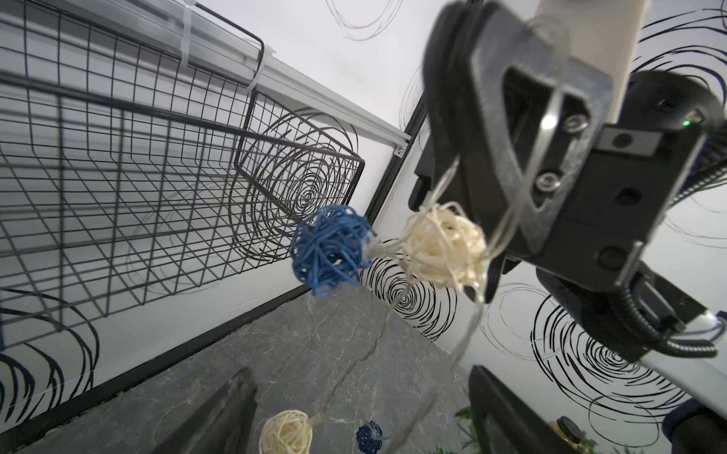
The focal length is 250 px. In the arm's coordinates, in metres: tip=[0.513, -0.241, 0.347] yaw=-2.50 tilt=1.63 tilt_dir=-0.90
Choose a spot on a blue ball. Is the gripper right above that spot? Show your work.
Blue ball: at (334, 241)
Going straight down, the gripper lands at: (361, 373)
Offset right in the picture ≈ -0.028 m
Offset up in the picture ≈ 0.008 m
Picture right, in the arm's axes = (cos(yaw), sin(yaw)) = (cos(-2.50), sin(-2.50)) = (-0.801, -0.598)
Picture up, in the arm's axes = (-sin(yaw), cos(yaw)) = (0.598, -0.801)
Move = offset right × picture right + offset up × picture up = -0.028 × (-0.801, -0.598) + 0.008 × (0.598, -0.801) = (0.027, 0.010) m
Goal = tip + move = (0.513, -0.241) + (0.027, 0.010) = (0.540, -0.231) m
Length of the move = √(0.027² + 0.010²) = 0.029 m
Lined up (within 0.02 m)? 0.029 ≥ 0.02, so no
